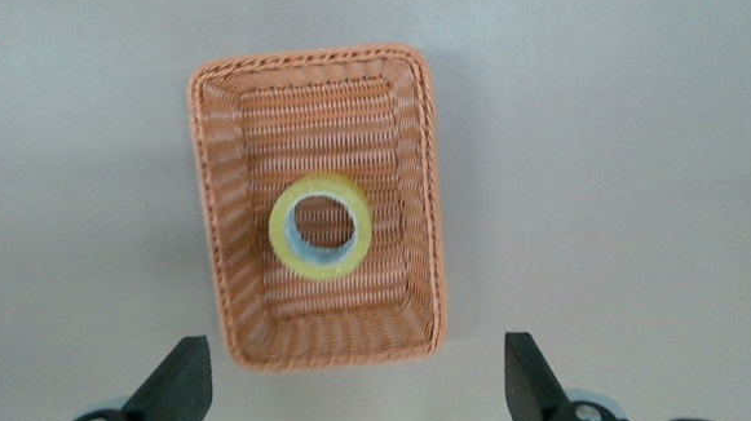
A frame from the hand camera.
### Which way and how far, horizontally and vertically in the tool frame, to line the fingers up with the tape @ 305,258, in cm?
left by 8.0 cm, then down by 9.4 cm

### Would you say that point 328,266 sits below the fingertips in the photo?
no

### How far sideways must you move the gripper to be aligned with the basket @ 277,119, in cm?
left by 11.3 cm

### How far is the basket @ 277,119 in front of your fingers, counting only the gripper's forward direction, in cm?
41.2 cm

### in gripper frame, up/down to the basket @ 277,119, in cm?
up by 5.9 cm

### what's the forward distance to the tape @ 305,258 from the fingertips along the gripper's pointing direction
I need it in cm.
38.4 cm

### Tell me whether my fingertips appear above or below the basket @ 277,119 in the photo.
below

